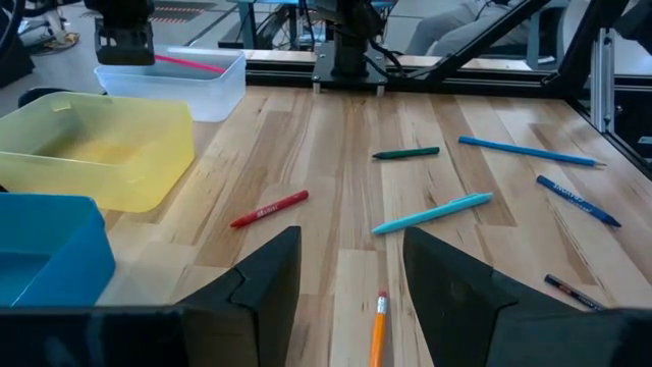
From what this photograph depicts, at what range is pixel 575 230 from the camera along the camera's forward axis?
0.322m

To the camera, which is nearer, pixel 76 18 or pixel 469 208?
pixel 469 208

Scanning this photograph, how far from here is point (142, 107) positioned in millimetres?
391

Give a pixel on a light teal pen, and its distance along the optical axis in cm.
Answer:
[433, 213], 33.1 cm

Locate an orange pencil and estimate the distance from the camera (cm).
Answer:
(377,328), 24.2 cm

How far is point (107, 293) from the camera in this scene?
0.872ft

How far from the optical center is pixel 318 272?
28.5cm

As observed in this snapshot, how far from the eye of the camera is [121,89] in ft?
1.488

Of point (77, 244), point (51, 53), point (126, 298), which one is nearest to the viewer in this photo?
point (77, 244)

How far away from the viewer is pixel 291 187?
1.216 feet

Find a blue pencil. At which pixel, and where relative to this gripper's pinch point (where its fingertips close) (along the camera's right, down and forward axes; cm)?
[529,152], offset (24.8, -6.3, 31.2)

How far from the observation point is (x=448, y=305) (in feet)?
0.244

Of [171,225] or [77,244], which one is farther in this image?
[171,225]

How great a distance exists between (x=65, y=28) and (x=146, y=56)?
14.773 feet

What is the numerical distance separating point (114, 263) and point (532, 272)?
0.361 meters

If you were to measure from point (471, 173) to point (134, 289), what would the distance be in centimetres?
36.5

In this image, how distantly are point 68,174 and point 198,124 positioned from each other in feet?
0.642

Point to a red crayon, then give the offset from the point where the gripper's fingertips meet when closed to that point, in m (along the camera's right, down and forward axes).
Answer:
(270, 208), offset (-0.069, 0.003, 0.227)

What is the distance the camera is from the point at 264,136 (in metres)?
0.452

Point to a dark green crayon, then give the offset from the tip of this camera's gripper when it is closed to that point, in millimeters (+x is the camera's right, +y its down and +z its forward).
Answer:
(406, 153), offset (89, -60, 305)

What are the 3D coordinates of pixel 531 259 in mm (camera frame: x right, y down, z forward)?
(184, 66, 296)

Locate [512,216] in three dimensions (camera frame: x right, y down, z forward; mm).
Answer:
(190, 31, 338)
